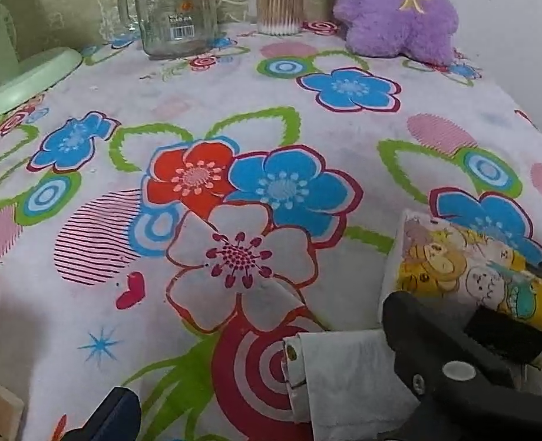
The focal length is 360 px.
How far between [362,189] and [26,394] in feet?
0.619

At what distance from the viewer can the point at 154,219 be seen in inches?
6.99

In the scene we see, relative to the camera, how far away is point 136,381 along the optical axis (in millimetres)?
119

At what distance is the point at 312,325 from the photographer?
133 mm

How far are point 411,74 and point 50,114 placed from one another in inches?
13.53

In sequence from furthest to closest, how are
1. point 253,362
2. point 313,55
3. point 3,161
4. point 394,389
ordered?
1. point 313,55
2. point 3,161
3. point 253,362
4. point 394,389

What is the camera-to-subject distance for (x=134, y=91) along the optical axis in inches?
11.74

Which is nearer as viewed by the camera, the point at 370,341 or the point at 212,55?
the point at 370,341

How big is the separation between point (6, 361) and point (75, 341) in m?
0.040

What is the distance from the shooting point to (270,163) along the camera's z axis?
0.206m

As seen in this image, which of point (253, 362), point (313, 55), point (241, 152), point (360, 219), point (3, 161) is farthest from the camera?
point (313, 55)

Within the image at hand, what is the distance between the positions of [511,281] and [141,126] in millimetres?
244

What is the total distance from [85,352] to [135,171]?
11.6 centimetres

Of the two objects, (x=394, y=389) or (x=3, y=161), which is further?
(x=3, y=161)

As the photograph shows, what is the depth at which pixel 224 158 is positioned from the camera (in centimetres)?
21.1

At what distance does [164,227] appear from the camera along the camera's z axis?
17.2 centimetres

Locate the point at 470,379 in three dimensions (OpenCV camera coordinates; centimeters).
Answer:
(3.8, 2.9, 5.6)

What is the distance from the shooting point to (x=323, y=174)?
0.198 metres

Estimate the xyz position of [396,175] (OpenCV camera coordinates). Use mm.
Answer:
(71, -27, 198)

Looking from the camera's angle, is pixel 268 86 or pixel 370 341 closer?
pixel 370 341

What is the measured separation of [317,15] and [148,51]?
0.236 metres

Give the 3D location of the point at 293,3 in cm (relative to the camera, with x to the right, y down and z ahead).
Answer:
(2.4, -25.8, 37.2)

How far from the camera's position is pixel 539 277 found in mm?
116
